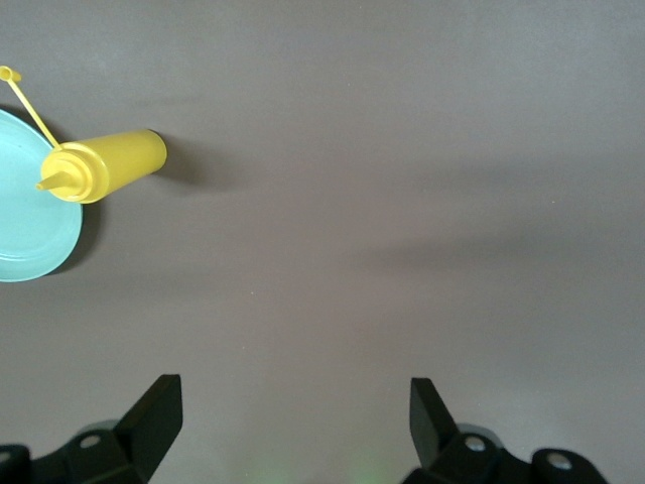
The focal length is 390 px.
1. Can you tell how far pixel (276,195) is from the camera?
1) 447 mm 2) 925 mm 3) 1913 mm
1)
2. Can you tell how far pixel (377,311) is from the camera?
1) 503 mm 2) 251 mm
1)
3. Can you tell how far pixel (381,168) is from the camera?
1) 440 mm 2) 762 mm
1)
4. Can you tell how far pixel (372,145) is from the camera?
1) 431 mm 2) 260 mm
1)
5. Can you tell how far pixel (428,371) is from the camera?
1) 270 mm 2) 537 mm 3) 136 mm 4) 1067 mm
2)
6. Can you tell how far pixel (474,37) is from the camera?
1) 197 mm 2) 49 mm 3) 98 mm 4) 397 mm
4)
